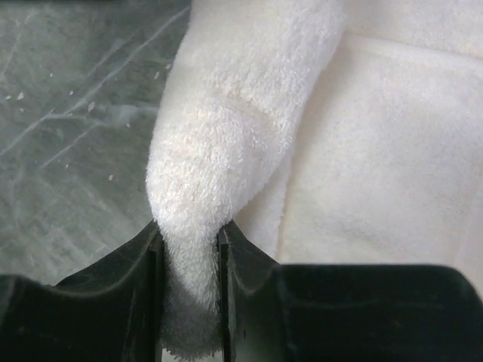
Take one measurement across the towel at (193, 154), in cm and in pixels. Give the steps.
Real span ≈ 4.8 cm
Edge pixels: (153, 139), (267, 182)
Span in the image = √((267 − 153)² + (182 − 139)²) = 122 px
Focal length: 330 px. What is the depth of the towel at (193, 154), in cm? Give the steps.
Distance from the camera = focal length × real span ÷ span in the image = 330 × 4.8 ÷ 122 = 13.0 cm
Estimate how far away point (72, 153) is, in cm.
22.5
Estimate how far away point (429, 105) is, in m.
0.14
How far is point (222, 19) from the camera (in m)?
0.13
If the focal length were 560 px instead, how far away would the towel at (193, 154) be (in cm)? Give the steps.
Distance from the camera = focal length × real span ÷ span in the image = 560 × 4.8 ÷ 122 = 22.0 cm
